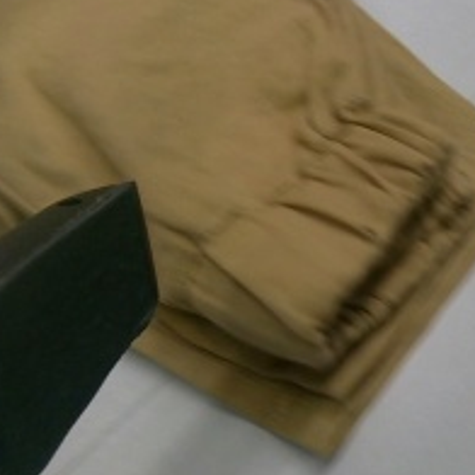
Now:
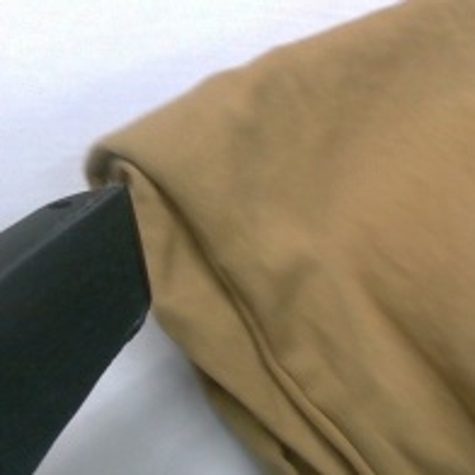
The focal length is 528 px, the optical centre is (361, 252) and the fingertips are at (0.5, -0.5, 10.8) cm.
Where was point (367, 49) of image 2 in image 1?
out of view
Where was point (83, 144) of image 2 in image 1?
out of view
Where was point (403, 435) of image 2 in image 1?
[33, 157]
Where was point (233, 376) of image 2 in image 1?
out of view
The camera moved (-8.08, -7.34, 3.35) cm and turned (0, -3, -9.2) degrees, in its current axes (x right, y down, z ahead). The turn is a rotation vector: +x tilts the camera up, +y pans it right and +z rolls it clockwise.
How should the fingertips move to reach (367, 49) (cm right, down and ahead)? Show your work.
Same point in image 1: out of view, so can't triangulate
Depth ≈ 17.0 cm
Right of the camera = (x - centre x) · depth / focal length = (367 - 361) · 17.0 / 528 = 0.2 cm
Down from the camera = (y - centre y) · depth / focal length = (49 - 252) · 17.0 / 528 = -6.5 cm
From the fingertips = (right, down, depth) - fingertips = (0.2, -6.5, 17.0) - (0.5, -0.5, 10.8) = (-0.3, -6.0, 6.2) cm
Would the fingertips close on that exact spot? no
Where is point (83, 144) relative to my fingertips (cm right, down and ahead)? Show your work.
Same point in image 1: out of view, so can't triangulate
Depth ≈ 15.8 cm
Right of the camera = (x - centre x) · depth / focal length = (83 - 361) · 15.8 / 528 = -8.3 cm
Down from the camera = (y - centre y) · depth / focal length = (144 - 252) · 15.8 / 528 = -3.2 cm
From the fingertips = (right, down, depth) - fingertips = (-8.3, -3.2, 15.8) - (0.5, -0.5, 10.8) = (-8.8, -2.7, 5.0) cm
Would the fingertips close on that exact spot? no
